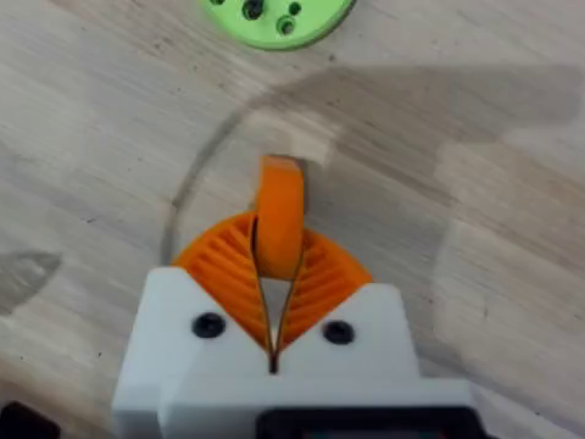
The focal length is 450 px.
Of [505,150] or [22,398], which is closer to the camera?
[505,150]

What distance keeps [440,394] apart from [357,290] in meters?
0.06

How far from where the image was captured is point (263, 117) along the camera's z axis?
0.26 metres

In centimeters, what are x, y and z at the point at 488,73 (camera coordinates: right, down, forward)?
(10.4, -7.8, 24.6)

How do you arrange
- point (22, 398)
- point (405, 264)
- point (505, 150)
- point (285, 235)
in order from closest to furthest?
point (285, 235) < point (505, 150) < point (405, 264) < point (22, 398)

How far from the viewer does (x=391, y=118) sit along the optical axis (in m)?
0.26

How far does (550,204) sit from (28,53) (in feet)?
1.04

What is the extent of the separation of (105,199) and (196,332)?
171 mm

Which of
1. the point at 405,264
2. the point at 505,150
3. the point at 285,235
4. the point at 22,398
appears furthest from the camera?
the point at 22,398

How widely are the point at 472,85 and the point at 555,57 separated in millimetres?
42

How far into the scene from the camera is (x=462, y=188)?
263mm

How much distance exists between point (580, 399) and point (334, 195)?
202mm

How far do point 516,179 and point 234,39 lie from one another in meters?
0.18

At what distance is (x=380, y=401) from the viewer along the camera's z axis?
0.360 ft

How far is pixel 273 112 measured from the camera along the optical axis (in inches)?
10.10

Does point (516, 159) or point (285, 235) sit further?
point (516, 159)

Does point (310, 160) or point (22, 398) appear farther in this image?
point (22, 398)

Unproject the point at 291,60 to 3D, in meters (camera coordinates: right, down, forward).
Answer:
(-0.001, -0.089, 0.248)

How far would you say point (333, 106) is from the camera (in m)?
0.25

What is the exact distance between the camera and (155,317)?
0.465 ft

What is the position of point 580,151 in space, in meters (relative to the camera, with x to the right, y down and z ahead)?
(0.157, -0.037, 0.255)

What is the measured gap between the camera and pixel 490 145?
0.841ft

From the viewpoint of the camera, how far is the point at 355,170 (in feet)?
0.86
